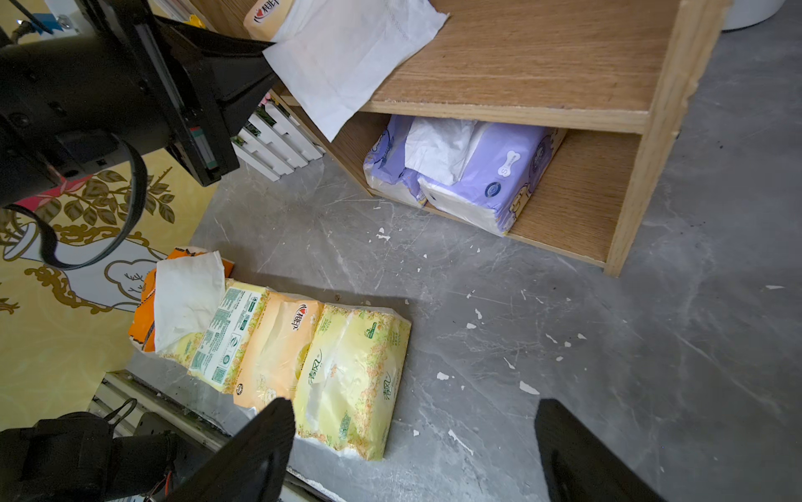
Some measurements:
Suppose a leash fixed at the camera lets a toy go as far as the orange pack near [140, 331] at most. Could the toy get to the yellow-green pack near [343, 403]?
=> yes
Which way, leftward or rightward in the camera's view, must the orange pack near [140, 331] be slid to knock into the yellow-green pack near [343, 403]?
=> rightward
From the viewpoint of someone standing in front of the camera but facing away from the lens, on which side, right or left, does the orange pack near [140, 331] sit relative to the yellow-green pack near [343, 403]?
=> left
Judging sizes from this photo as if everything were the same distance away, would you overestimate or underestimate the size of the yellow-green pack near [343, 403] relative to the orange pack near [140, 331]?
=> overestimate
